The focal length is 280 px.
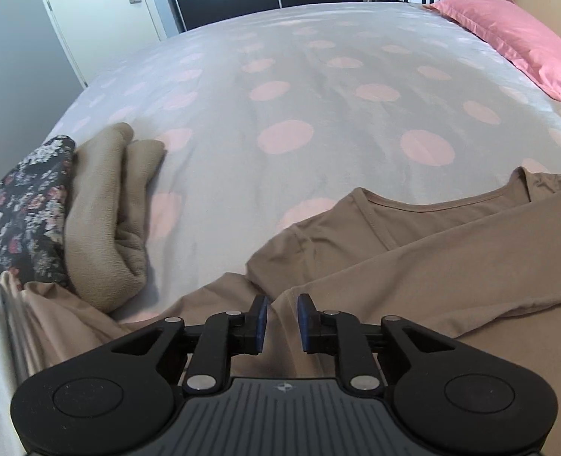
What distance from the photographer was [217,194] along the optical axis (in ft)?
0.984

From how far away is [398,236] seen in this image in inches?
9.06

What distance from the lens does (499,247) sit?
0.205 metres

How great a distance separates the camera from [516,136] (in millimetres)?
300

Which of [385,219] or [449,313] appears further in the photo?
[385,219]

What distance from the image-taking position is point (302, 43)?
59.3cm

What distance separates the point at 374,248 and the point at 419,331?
148mm

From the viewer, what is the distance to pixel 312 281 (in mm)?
210

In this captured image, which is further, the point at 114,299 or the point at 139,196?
the point at 139,196

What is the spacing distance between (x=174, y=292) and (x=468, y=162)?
0.352 metres

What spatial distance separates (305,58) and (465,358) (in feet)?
2.002

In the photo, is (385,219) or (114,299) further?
(385,219)

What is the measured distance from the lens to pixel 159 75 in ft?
2.095

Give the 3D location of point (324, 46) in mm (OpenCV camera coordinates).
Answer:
(103, -434, 565)

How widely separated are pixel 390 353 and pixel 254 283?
140 millimetres

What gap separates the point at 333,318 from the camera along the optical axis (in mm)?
101

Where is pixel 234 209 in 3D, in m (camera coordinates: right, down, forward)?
(-0.047, -0.018, 0.281)

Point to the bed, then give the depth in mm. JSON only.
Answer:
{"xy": [282, 97], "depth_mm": 415}
